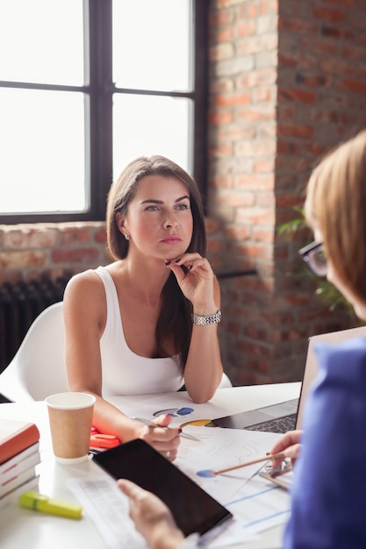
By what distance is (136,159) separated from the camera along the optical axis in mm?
1771

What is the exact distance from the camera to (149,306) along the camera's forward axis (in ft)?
5.86

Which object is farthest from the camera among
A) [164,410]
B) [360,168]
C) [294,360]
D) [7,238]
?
[294,360]

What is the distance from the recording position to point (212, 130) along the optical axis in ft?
10.8

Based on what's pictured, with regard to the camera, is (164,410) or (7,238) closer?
(164,410)

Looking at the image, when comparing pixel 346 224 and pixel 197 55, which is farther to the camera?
pixel 197 55

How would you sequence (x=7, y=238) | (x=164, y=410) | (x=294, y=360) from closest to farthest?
(x=164, y=410) < (x=7, y=238) < (x=294, y=360)

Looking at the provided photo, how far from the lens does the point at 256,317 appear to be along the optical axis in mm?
3117

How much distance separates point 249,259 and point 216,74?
99 centimetres

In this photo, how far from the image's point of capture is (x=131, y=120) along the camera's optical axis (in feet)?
10.2

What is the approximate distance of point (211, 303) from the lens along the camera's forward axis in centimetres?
167

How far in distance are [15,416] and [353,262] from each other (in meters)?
0.91

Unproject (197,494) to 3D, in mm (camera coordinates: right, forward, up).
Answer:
(22, 917, -324)

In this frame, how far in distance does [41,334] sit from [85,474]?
0.92 metres

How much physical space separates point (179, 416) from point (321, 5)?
2399 millimetres

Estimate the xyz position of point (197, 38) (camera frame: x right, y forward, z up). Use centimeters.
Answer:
(7, 323, 123)

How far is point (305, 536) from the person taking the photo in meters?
0.65

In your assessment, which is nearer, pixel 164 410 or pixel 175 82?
pixel 164 410

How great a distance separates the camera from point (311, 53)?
9.79 feet

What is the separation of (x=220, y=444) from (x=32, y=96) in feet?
6.93

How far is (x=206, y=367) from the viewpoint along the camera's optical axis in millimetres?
1615

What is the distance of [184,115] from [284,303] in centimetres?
113

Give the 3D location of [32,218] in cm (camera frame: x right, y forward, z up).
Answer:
(-69, 285, 26)
